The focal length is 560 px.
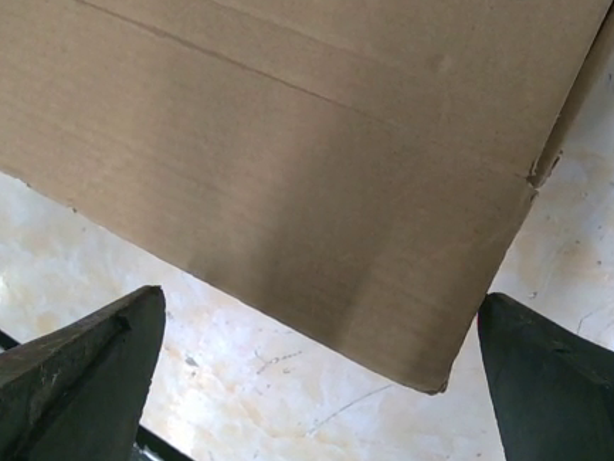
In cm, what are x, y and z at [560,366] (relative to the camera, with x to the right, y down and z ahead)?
(4.5, 2.4, 9.6)

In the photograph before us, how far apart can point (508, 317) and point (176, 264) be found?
0.290 feet

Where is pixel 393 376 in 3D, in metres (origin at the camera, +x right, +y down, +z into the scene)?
(0.021, 0.036, 0.136)

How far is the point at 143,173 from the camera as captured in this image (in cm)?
15.5

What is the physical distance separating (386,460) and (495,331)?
0.161 metres

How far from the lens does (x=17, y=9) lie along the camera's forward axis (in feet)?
0.539

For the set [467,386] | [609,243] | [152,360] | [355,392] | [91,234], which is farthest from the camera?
[91,234]

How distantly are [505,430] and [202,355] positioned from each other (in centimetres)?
20.8

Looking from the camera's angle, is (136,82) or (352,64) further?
(136,82)

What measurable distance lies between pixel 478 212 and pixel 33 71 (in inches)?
5.23

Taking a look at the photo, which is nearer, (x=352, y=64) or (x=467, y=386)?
(x=352, y=64)

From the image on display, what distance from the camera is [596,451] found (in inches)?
3.29

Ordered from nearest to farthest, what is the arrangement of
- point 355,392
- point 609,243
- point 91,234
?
point 609,243
point 355,392
point 91,234

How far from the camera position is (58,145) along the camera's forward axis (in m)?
0.165

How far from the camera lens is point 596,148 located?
0.192 m

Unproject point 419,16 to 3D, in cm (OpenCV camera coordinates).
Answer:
(2.4, -4.7, 12.0)

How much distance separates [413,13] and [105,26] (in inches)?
3.35

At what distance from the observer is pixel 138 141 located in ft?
0.506

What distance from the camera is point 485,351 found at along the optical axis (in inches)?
5.56

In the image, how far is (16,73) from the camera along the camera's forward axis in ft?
0.550

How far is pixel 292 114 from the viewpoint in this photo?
0.136 metres

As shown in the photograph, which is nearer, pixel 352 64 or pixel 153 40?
pixel 352 64

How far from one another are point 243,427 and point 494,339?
20.5cm
